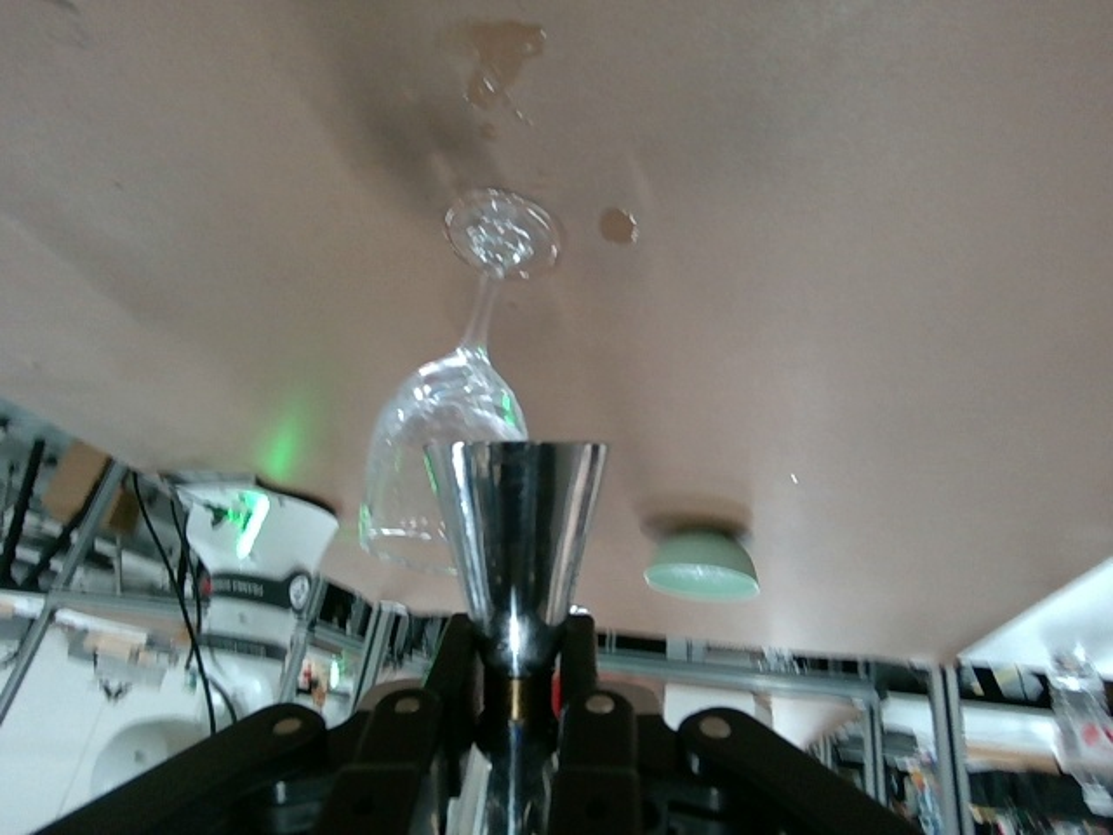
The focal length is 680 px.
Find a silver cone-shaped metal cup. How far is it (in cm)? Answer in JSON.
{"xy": [515, 500], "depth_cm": 13.4}
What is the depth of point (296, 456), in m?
0.776
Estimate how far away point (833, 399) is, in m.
0.509
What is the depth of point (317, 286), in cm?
47.2
